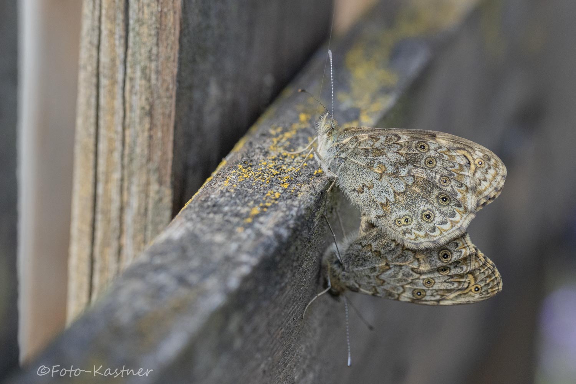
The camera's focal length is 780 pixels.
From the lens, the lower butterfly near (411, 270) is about 10.4 cm away.
